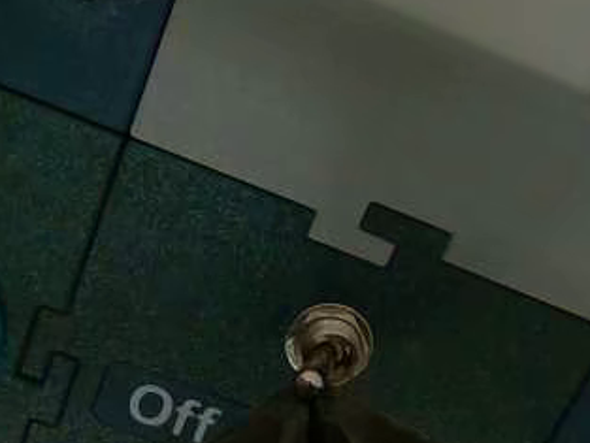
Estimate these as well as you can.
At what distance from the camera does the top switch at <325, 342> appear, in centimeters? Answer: 14.7 centimeters
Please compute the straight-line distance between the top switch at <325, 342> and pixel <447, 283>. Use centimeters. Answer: 2.5 centimeters
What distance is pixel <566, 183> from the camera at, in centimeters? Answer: 14.3 centimeters
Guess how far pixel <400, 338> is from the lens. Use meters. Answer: 0.151 meters
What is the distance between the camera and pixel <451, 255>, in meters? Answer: 0.147 meters
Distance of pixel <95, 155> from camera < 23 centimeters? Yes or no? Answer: yes
